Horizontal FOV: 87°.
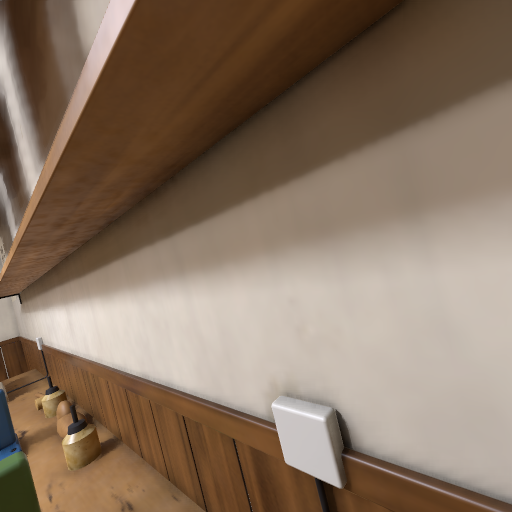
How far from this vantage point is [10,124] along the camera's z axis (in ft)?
3.587

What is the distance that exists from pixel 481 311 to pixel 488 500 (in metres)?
0.133

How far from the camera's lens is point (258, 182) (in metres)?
0.281

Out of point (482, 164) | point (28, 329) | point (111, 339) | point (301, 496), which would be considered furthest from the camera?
point (28, 329)

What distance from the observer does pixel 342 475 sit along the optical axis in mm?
252

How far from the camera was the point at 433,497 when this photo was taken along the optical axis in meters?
0.205

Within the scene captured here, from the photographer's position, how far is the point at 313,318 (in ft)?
0.867

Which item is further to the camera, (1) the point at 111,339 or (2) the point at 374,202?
(1) the point at 111,339

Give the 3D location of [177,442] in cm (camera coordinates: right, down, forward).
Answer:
(-15.2, 36.0, 52.2)

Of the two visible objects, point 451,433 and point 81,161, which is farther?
point 81,161

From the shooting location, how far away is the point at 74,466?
0.703 m

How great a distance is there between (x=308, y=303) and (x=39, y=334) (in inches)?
75.13

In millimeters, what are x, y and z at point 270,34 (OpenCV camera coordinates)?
(9, -143, 174)

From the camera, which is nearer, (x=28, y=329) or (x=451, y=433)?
(x=451, y=433)

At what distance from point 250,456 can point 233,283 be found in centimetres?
24.2

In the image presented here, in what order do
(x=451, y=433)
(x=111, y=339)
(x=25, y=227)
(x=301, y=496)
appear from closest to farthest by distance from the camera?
(x=451, y=433) → (x=301, y=496) → (x=25, y=227) → (x=111, y=339)

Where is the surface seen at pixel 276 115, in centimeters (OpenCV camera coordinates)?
(1.9, -13.2, 25.3)

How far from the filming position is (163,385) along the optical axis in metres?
0.521

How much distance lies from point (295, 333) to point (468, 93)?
0.232 meters

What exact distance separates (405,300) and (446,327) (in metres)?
0.030

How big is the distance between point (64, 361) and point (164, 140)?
51.04 inches

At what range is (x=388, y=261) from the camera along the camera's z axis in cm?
20.8

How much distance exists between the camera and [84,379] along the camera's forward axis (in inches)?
38.40
